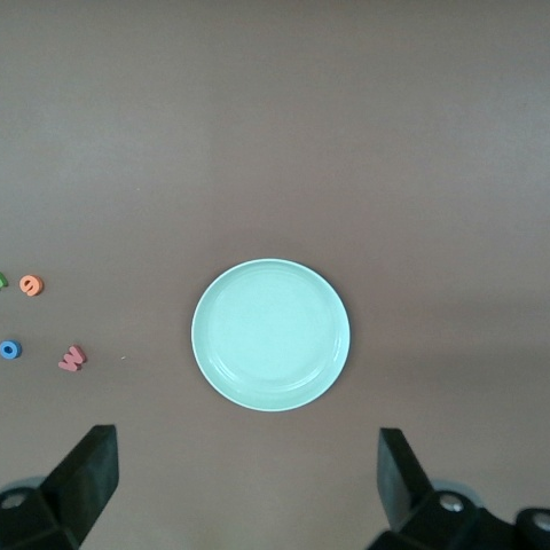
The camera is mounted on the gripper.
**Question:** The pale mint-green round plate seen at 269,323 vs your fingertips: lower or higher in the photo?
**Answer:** higher

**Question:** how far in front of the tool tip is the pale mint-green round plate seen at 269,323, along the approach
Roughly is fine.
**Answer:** 0.41 m

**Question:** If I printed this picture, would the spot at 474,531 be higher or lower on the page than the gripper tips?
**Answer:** lower

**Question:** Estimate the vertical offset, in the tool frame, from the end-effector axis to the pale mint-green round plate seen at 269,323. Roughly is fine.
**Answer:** 0.05 m down

